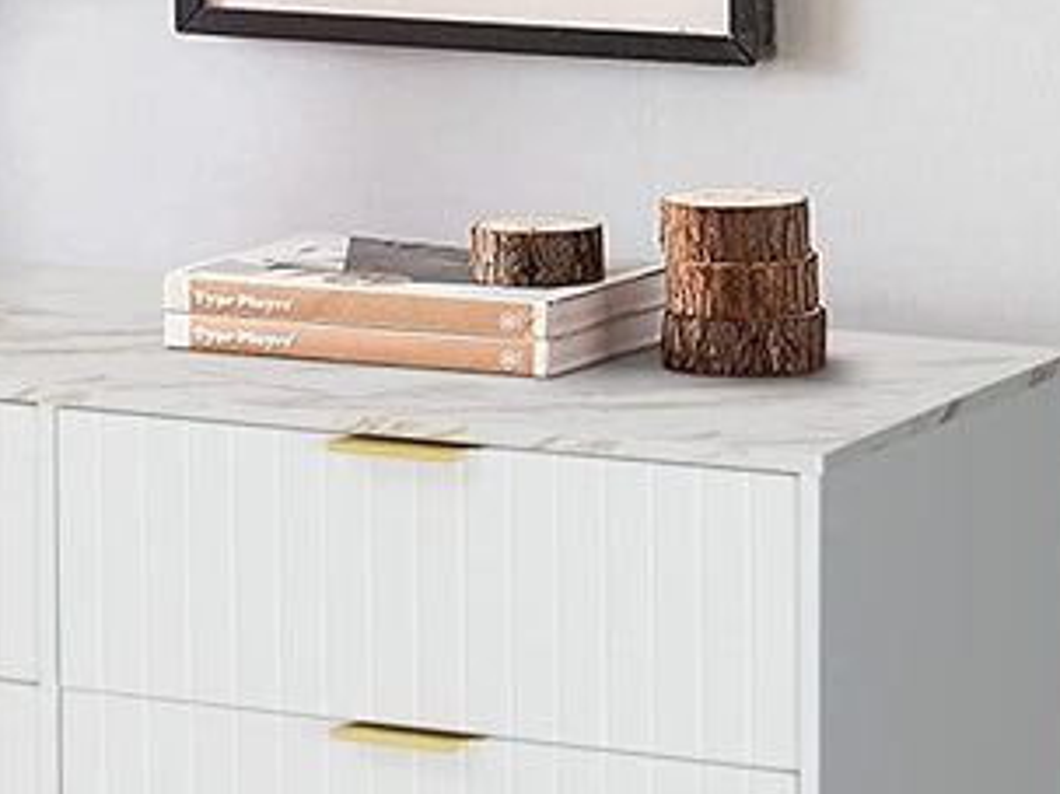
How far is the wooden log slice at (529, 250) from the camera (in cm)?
454.4
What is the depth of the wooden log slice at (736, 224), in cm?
443.9
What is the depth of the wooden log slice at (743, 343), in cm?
447.0
